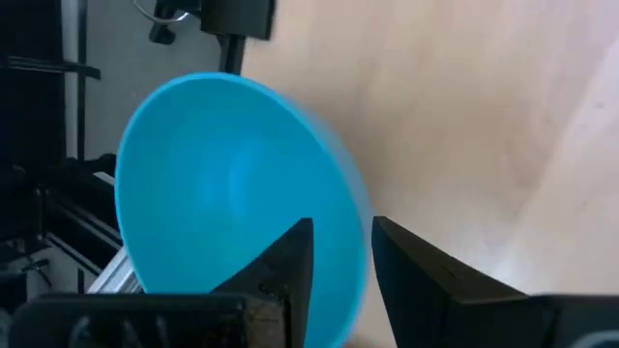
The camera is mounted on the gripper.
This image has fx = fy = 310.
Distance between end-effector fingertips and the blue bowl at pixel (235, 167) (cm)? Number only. 11.5
